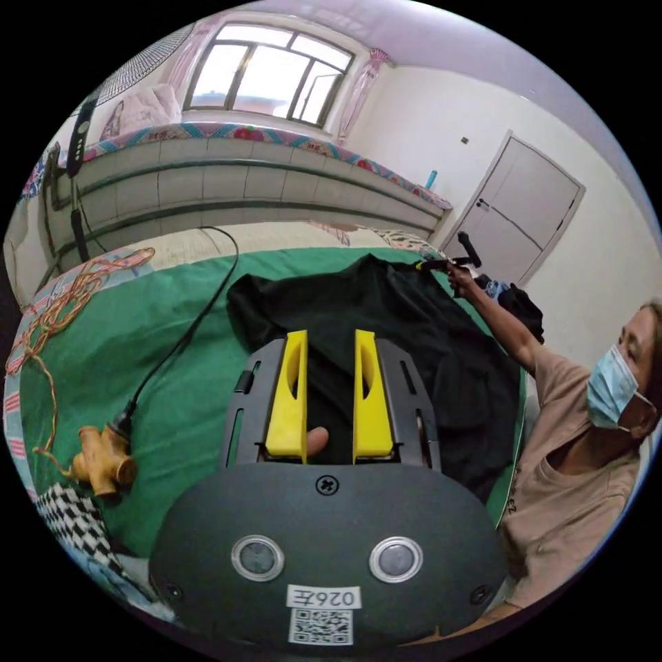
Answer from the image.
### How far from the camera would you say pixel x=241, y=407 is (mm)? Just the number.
73

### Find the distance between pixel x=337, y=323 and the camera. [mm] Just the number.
315

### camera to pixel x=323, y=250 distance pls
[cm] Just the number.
46.5

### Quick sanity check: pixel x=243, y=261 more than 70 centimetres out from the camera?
no

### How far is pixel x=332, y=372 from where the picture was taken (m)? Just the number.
0.252

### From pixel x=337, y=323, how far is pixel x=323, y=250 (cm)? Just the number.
25.0

